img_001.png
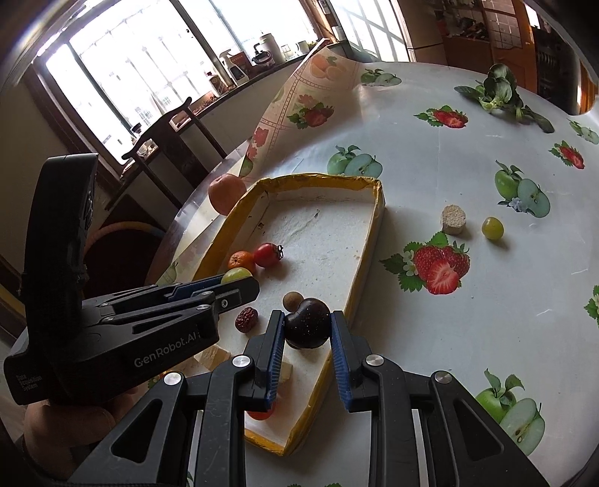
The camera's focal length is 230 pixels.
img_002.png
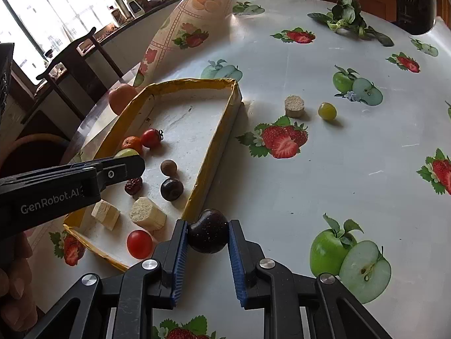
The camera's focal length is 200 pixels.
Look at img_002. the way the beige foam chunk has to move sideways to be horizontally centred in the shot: right.
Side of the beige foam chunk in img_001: right.
